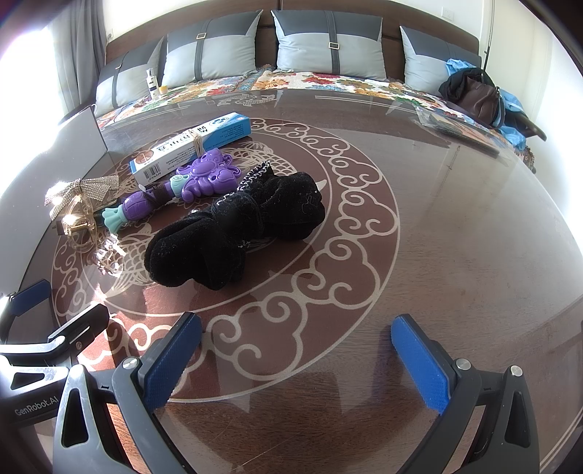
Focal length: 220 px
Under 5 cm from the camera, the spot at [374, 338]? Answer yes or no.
No
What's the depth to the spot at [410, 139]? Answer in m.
0.251
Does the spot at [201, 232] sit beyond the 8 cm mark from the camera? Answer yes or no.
Yes
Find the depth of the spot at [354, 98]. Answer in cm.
35.6
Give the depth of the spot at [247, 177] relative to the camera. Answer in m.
0.138
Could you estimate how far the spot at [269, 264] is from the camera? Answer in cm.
13.6
